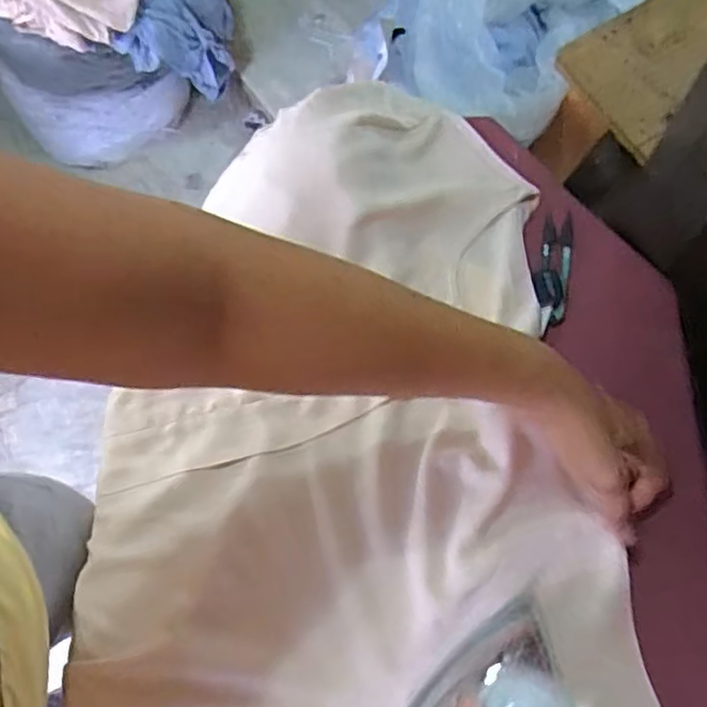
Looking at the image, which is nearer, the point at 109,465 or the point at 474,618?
the point at 474,618

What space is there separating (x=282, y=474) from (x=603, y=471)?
0.233 m

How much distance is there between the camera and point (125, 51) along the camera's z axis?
1298 mm

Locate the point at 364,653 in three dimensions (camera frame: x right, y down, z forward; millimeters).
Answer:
(8, 209, 457)

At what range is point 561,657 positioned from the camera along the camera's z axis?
0.445 metres

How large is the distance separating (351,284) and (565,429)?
0.172 m

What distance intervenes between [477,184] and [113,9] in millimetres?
1011

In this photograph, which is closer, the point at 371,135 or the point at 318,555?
the point at 318,555

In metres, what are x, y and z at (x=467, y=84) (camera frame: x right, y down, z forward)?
(0.191, -0.450, 1.097)

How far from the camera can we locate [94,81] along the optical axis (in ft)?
4.542

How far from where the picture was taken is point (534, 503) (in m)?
0.471

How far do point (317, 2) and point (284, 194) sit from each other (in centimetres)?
128.6

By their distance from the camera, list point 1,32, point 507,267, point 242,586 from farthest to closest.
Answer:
point 1,32
point 507,267
point 242,586

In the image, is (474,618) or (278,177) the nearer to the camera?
(474,618)

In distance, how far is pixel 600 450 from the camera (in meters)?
0.402

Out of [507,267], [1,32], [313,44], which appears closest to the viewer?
[507,267]

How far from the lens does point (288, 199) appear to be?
54.4 centimetres

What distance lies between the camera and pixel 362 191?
55.2 cm

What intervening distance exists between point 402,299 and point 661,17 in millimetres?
886

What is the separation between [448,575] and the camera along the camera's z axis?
0.463m

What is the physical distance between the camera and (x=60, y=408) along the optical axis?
1369 millimetres

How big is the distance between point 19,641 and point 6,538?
0.075m

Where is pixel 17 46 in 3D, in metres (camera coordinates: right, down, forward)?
(-0.667, -0.609, 1.299)
